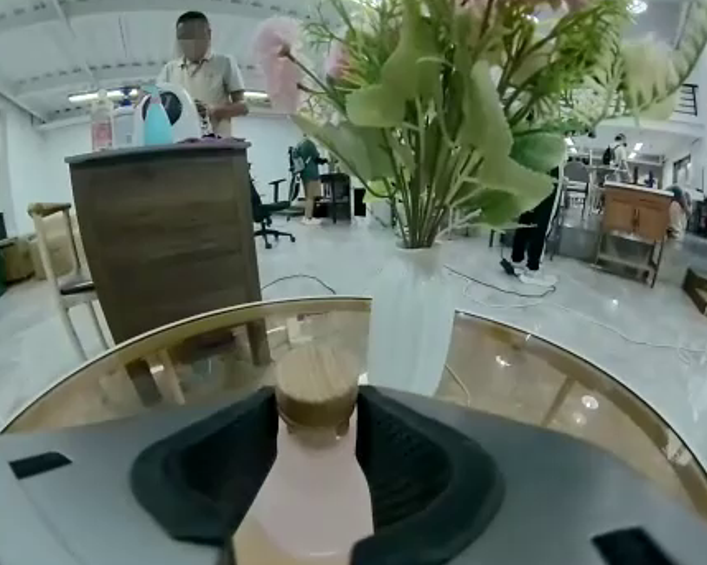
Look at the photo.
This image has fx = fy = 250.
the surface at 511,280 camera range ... 61.0 inches.
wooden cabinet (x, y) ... 168,249
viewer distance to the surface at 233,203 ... 24.0 inches.
